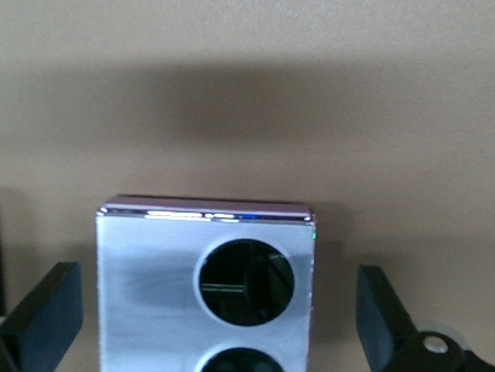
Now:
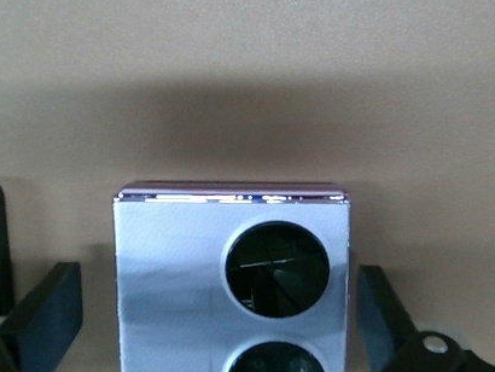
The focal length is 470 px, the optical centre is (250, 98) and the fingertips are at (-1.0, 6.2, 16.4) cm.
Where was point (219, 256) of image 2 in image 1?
[193, 268]
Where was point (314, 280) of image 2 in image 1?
[280, 293]
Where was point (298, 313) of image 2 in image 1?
[265, 322]
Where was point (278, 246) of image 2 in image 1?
[249, 260]
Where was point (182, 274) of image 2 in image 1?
[159, 284]
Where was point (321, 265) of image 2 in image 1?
[288, 279]
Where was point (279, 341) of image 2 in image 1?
[246, 347]
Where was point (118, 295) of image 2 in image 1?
[100, 301]
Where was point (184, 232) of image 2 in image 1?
[161, 246]
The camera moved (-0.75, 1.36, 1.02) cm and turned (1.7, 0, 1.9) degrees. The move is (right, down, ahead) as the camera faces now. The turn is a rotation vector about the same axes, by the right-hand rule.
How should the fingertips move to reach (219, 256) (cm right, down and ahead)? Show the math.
Same point in image 1: (193, 268)
Lens distortion: small
Without the rotation = (193, 268) rotated by (-1.7, 0, -1.9) degrees = (198, 286)
Disparity in y = 286 - 256 = 30 px
Pixels from centre = 286 - 98 = 188 px
Depth = (focal length * move down - pixels from centre * move ahead) / disparity = (470 * 1.36 - 188 * 1.02) / 30 = (639.2 - 191.76) / 30 = 447.44 / 30 = 14.9 cm
Right of the camera = (x - centre x) * depth / focal length = (219 - 250) * 14.9 / 470 = -1.0 cm
Down from the camera = (y - centre y) * depth / focal length = (256 - 98) * 14.9 / 470 = 5.0 cm
From the fingertips = (right, down, depth) - fingertips = (-1.0, 5.0, 14.9) - (-1.0, 6.2, 16.4) = (0.0, -1.2, -1.5) cm
Between the fingers? maybe
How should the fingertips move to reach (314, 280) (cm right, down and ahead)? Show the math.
Same point in image 1: (280, 293)
Lens distortion: small
Without the rotation = (280, 293) rotated by (-1.7, 0, -1.9) degrees = (287, 308)
Disparity in y = 308 - 280 = 28 px
Pixels from centre = 308 - 98 = 210 px
Depth = (focal length * move down - pixels from centre * move ahead) / disparity = (470 * 1.36 - 210 * 1.02) / 28 = (639.2 - 214.2) / 28 = 425 / 28 = 15.2 cm
Right of the camera = (x - centre x) * depth / focal length = (314 - 250) * 15.2 / 470 = 2.1 cm
Down from the camera = (y - centre y) * depth / focal length = (280 - 98) * 15.2 / 470 = 5.9 cm
From the fingertips = (right, down, depth) - fingertips = (2.1, 5.9, 15.2) - (-1.0, 6.2, 16.4) = (3.1, -0.3, -1.2) cm
Between the fingers? maybe
